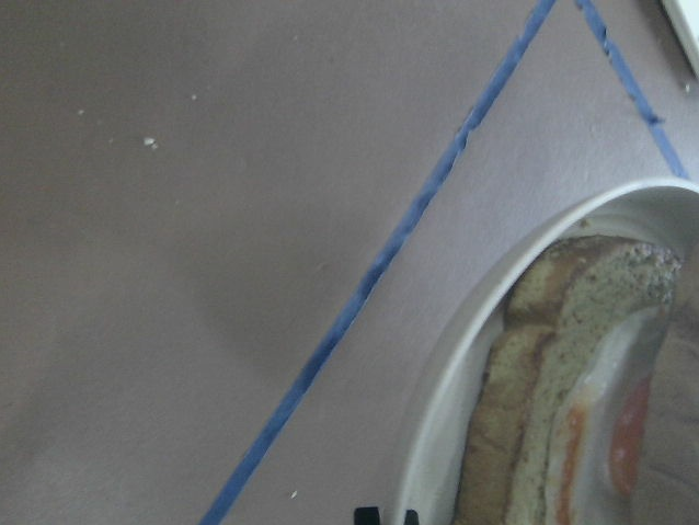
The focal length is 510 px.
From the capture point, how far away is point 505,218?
297 millimetres

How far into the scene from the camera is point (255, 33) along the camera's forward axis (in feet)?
0.679

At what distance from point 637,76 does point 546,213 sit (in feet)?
0.359

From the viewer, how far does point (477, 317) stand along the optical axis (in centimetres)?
16.3

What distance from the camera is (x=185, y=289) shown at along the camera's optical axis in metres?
0.216

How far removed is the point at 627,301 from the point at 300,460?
172 millimetres

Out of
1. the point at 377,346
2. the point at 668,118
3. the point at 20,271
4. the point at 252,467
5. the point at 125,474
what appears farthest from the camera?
the point at 668,118

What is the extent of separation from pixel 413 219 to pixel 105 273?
0.147 m

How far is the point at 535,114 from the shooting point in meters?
0.290

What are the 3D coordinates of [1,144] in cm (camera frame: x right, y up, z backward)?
(-11.9, 4.1, -17.4)

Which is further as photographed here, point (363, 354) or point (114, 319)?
point (363, 354)

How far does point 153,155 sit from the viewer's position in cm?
19.9

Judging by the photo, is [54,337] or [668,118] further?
[668,118]

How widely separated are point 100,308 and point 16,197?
0.050 meters

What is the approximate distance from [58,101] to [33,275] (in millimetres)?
64

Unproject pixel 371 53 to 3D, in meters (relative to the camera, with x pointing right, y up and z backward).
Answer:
(0.010, 0.096, -0.233)

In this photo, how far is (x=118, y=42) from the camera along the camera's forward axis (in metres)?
0.185

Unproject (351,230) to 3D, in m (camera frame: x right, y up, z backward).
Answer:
(0.001, 0.015, -0.249)

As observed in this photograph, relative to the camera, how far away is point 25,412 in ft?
0.643

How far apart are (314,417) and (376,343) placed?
49 millimetres

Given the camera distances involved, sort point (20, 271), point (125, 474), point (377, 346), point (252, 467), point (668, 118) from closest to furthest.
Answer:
1. point (20, 271)
2. point (125, 474)
3. point (252, 467)
4. point (377, 346)
5. point (668, 118)

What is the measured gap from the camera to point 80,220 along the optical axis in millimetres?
191

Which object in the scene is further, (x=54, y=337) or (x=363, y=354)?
(x=363, y=354)
